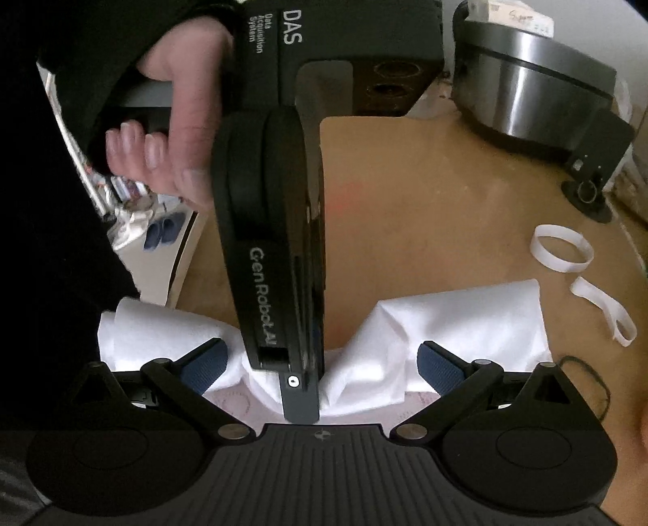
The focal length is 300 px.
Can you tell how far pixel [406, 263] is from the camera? Approximately 9.7 in
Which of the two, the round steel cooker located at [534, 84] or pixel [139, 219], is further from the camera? Pixel [139, 219]
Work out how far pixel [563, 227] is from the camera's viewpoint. Approximately 9.3 in
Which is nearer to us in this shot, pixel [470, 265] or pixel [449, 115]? Pixel [470, 265]
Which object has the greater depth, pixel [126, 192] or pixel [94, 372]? Pixel [126, 192]
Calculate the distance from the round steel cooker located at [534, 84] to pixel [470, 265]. Approximately 11.1 in
